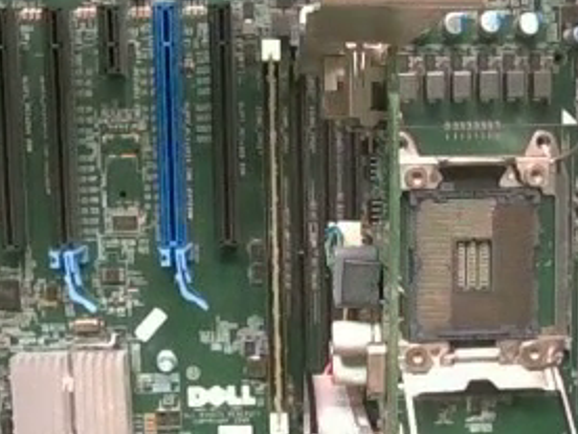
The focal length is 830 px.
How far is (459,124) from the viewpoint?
31.9 cm

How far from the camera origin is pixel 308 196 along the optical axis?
1.040 ft

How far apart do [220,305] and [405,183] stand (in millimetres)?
85

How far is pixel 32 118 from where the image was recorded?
314mm

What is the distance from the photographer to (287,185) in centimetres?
31.6

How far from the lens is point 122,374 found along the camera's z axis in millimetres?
314

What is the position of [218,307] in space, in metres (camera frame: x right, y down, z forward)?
(-0.027, 0.035, 0.322)

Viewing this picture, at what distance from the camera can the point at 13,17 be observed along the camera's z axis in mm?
309

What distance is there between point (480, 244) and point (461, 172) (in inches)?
1.14

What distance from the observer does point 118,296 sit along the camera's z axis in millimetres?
320

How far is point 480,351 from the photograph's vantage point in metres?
0.322

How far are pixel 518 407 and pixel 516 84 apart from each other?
128mm

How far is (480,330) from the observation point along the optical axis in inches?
12.71

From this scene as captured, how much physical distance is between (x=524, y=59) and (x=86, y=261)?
18.6cm

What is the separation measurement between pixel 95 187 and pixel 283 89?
0.266 ft

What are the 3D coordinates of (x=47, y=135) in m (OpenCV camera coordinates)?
(-0.091, -0.031, 0.312)

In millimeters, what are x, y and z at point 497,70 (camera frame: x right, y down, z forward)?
(80, -56, 315)

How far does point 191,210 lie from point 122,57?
0.062 m
